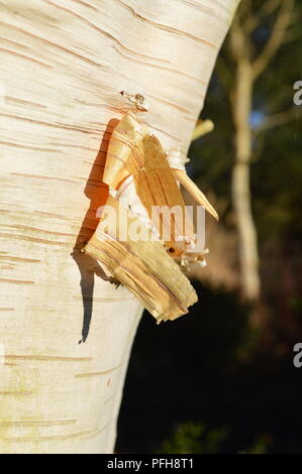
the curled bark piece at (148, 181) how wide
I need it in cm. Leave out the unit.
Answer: 3.4
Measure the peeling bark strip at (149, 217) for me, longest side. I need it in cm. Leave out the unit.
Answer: 12.9
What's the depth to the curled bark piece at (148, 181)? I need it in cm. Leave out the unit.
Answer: 54.0
